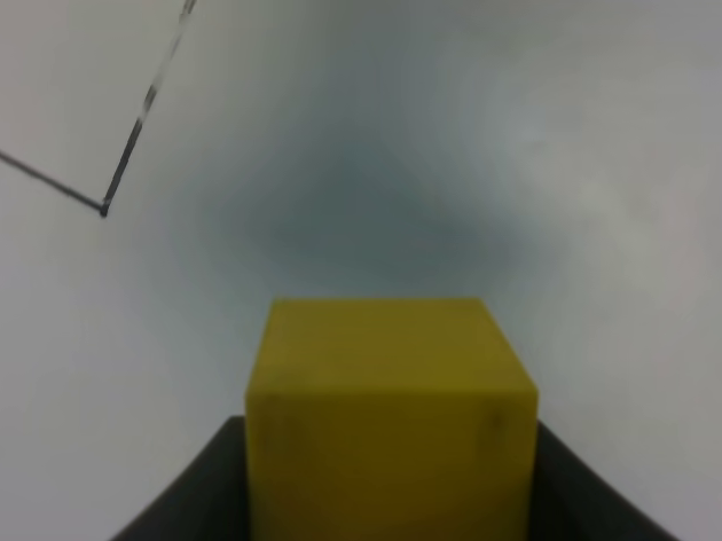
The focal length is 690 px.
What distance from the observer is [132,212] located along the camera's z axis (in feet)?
0.92

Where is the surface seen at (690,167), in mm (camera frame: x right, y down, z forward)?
(113, -35, 241)

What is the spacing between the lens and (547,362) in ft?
0.87

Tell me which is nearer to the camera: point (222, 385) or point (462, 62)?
point (462, 62)

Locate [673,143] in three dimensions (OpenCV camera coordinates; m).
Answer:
(0.107, -0.043, 0.240)

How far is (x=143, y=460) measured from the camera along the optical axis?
0.31m

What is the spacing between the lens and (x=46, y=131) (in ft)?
0.91

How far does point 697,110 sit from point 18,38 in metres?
0.25

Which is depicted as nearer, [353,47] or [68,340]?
[353,47]

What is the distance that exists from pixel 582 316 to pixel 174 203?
0.533 ft

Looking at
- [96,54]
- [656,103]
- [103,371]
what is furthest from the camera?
[103,371]

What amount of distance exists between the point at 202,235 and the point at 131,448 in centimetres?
10.3

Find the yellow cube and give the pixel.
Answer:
(391,421)

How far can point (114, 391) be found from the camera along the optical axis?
30.1 centimetres

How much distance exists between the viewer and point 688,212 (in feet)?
0.80

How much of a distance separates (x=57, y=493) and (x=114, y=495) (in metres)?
0.03

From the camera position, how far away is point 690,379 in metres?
0.26

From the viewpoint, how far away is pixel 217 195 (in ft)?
0.89
